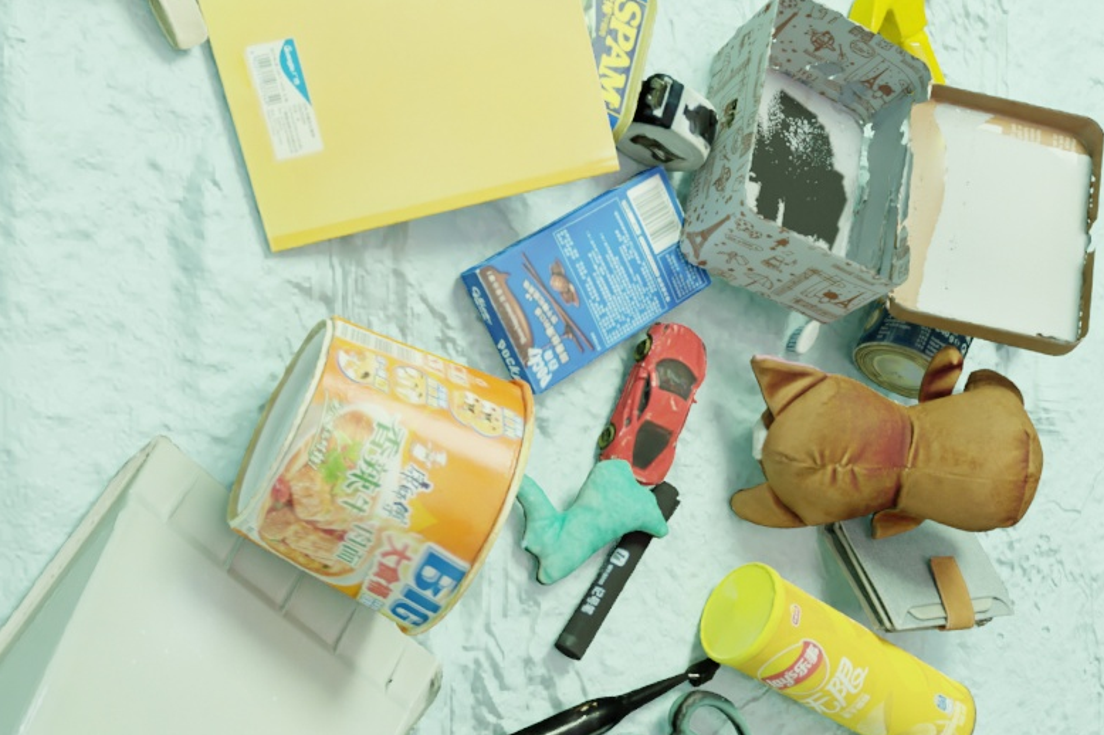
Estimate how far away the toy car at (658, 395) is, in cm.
83.3
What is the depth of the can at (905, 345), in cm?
93.8
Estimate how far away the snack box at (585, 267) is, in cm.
81.3
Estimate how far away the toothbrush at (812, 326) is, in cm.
92.0
